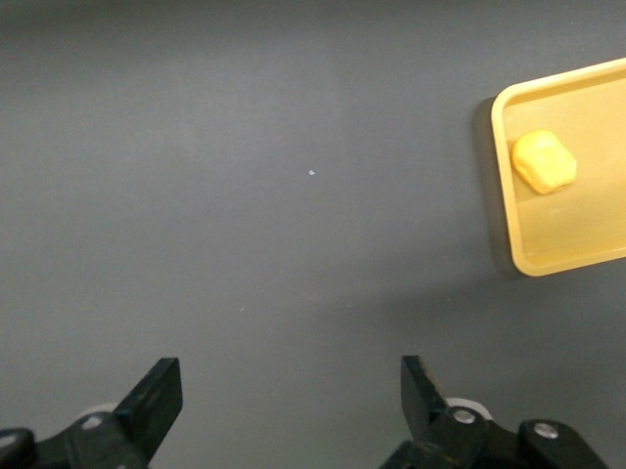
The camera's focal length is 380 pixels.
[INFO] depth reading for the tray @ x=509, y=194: 513 mm
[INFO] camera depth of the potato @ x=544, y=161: 490 mm
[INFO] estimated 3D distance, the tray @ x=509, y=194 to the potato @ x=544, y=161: 58 mm
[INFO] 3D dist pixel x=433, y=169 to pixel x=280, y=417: 447 mm
